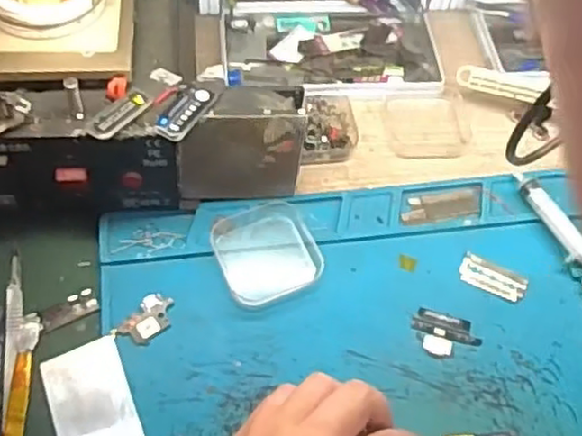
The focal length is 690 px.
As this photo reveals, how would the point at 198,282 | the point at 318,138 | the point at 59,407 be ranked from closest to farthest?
the point at 59,407, the point at 198,282, the point at 318,138

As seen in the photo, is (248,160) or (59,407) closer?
(59,407)

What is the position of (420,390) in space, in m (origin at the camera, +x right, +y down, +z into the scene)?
(0.076, 0.103, 0.414)

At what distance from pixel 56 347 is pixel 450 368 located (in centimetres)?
23.8

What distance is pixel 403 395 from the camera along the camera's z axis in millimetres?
412

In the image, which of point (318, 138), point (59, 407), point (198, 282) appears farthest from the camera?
point (318, 138)

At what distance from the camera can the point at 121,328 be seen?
416 millimetres

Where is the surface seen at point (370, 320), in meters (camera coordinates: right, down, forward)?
(0.049, 0.064, 0.434)

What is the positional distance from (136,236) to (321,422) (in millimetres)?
186

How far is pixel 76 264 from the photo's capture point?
1.474 feet

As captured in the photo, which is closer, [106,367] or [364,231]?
[106,367]

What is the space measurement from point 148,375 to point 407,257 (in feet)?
0.604

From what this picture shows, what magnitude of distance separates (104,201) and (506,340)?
0.891 ft

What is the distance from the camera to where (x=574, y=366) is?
427 millimetres

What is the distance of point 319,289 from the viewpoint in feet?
1.446

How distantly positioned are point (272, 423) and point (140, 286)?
0.135 metres

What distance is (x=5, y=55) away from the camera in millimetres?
403

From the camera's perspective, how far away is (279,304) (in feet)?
1.419

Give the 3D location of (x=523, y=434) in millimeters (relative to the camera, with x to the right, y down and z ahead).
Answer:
(132, 124, 401)

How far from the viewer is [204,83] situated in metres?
0.418

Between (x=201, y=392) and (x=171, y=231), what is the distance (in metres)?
0.114

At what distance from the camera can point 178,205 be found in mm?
462

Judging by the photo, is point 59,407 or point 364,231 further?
point 364,231
